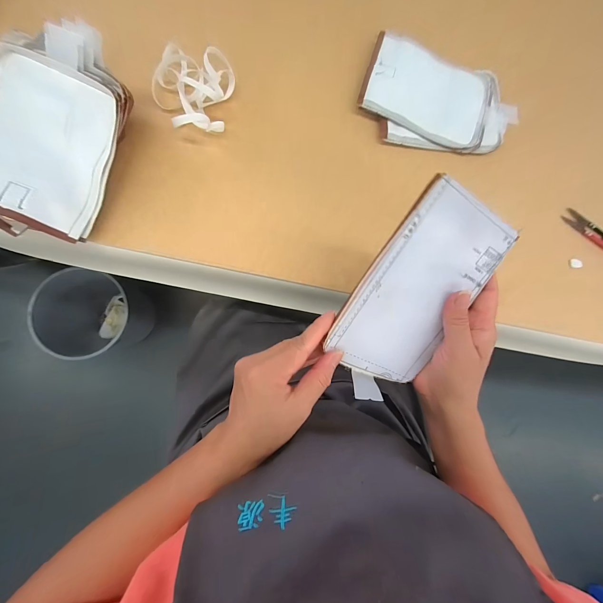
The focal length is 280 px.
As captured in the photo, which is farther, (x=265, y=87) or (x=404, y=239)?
(x=265, y=87)

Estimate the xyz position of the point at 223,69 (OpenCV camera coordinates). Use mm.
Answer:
(-100, -299, 356)

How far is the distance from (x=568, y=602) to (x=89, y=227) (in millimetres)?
536

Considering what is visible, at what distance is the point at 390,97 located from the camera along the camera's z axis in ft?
1.276

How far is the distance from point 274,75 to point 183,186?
7.81 inches

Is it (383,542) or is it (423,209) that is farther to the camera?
(423,209)

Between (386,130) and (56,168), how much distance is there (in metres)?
0.411

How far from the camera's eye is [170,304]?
3.514 ft

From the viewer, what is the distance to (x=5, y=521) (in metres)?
1.170

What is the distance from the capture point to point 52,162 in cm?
30.5

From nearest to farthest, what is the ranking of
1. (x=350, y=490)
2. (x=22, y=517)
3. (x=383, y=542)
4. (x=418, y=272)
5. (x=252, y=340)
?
(x=383, y=542) < (x=350, y=490) < (x=418, y=272) < (x=252, y=340) < (x=22, y=517)

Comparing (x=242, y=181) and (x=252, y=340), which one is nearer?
(x=242, y=181)

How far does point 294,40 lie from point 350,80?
10.0 cm

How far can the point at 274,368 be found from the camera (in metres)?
0.223

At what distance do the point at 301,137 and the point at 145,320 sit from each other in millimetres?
917

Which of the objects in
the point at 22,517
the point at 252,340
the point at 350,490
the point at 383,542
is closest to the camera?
the point at 383,542

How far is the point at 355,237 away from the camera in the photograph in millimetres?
355

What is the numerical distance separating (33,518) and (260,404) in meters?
1.762

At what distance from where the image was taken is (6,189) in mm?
282

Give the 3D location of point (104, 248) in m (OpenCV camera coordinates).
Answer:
(-0.242, -0.065, 0.340)

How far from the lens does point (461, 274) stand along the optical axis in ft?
0.847

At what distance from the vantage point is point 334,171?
381 mm

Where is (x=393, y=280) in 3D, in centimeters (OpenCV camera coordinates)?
(8.1, -1.9, 24.5)
